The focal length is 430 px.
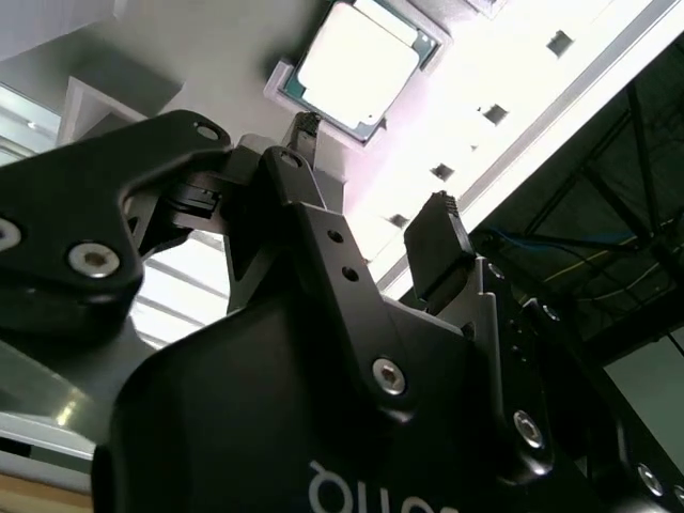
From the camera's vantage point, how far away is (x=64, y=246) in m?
0.062

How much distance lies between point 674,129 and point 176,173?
132.9cm

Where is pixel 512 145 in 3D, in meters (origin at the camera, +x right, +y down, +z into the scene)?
(0.092, -0.058, 0.225)

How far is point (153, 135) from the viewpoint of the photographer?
0.310 ft

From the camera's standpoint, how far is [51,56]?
0.195 metres

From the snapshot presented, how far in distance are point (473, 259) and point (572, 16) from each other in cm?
13.3

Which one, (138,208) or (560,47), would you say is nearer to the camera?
(138,208)

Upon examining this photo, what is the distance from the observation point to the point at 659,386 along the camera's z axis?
108.0cm

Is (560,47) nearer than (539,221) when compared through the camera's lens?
Yes

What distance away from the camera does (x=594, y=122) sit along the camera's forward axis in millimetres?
1023

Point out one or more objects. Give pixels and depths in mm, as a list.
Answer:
- cpu [359,71]: 182 mm

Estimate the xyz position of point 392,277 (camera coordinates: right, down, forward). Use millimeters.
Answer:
(36, 15, 288)

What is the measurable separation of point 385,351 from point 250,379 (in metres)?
0.023

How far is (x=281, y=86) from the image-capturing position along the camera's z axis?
0.620 ft

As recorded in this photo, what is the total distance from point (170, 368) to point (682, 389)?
4.502ft

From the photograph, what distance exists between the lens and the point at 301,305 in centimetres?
8.3

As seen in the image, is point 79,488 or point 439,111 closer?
point 439,111

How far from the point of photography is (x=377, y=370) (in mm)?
69
